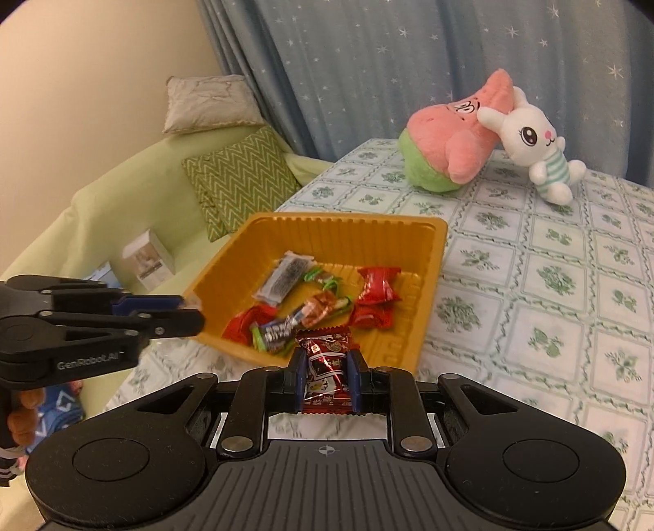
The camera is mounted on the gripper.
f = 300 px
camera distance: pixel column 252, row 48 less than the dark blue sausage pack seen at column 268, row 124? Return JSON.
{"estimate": null}
